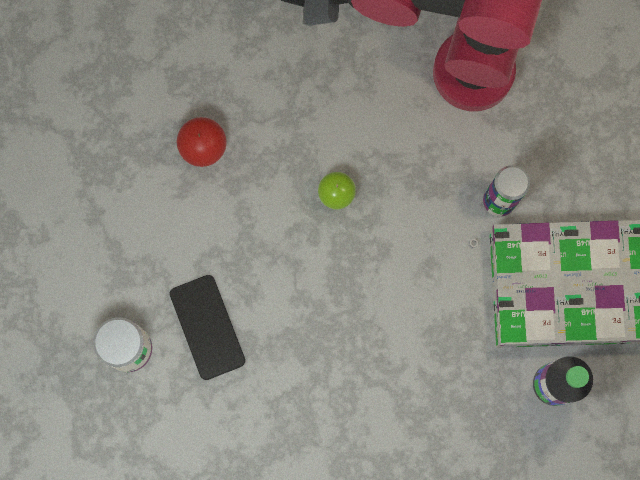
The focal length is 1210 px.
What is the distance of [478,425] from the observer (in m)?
1.874

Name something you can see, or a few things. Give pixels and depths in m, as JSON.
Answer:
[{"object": "phone", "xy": [207, 327], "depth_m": 1.891}, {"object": "can", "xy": [506, 190], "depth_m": 1.803}]

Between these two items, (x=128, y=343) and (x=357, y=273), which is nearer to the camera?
(x=128, y=343)

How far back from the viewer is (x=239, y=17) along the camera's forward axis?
199.1cm

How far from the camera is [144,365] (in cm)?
188.1

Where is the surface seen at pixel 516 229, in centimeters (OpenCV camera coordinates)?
(30.5, -1.6, 187.5)

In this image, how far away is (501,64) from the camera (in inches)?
69.88

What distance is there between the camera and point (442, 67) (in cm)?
194.1

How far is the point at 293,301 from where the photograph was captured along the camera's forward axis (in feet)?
6.256

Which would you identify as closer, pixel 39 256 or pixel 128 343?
pixel 128 343

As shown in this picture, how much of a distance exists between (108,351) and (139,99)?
17.07 inches

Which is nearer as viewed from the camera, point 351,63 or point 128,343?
point 128,343

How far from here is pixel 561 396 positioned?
175.4cm

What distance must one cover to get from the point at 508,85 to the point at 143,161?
1.962 ft

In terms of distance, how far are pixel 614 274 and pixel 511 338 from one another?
0.621 ft

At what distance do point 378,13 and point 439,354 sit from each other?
0.535 metres

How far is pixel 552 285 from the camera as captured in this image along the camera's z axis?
6.102ft

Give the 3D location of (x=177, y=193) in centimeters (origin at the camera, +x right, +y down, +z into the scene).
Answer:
(-22.8, -7.4, 193.7)
